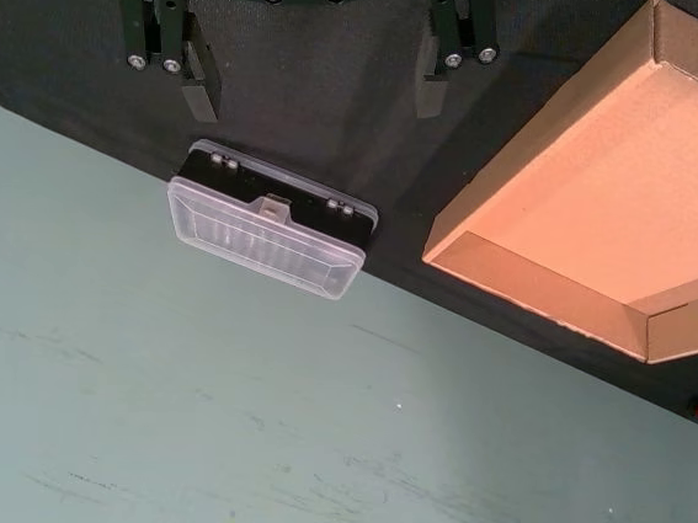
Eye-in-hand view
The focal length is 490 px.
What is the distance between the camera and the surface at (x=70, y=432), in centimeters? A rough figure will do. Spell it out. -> fifty-seven centimetres
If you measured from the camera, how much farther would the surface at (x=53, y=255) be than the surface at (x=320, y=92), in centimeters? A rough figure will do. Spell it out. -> thirty-four centimetres
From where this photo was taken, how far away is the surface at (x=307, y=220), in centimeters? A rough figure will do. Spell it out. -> thirty-six centimetres
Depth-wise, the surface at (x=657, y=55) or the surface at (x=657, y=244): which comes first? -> the surface at (x=657, y=55)
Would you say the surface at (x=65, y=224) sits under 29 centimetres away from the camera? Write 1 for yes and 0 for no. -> 0
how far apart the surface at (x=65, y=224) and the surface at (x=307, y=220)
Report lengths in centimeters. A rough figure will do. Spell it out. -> forty-six centimetres
